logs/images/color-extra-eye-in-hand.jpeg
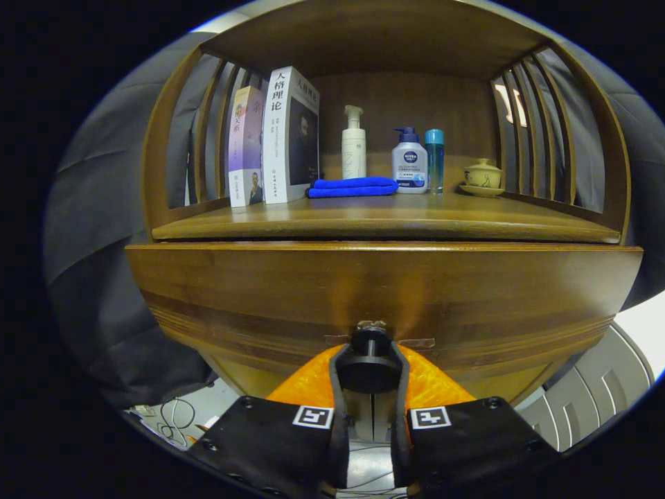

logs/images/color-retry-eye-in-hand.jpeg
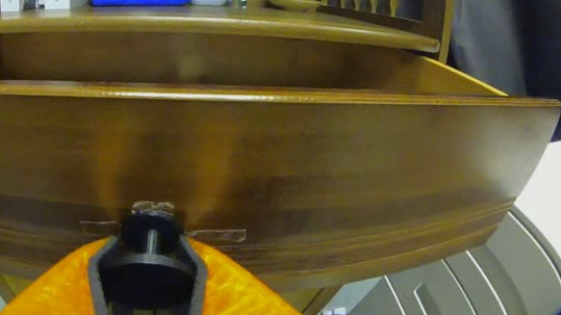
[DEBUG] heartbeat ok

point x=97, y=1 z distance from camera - 34 cm.
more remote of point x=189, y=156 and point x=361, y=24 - Point x=361, y=24.
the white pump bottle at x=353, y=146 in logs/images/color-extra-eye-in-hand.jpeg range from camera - 36 cm.
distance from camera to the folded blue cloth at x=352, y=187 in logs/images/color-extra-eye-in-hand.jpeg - 33 cm.
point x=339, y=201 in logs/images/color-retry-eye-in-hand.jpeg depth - 16 cm.
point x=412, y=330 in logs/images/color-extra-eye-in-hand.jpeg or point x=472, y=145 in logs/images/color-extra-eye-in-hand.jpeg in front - Point x=412, y=330 in logs/images/color-extra-eye-in-hand.jpeg.
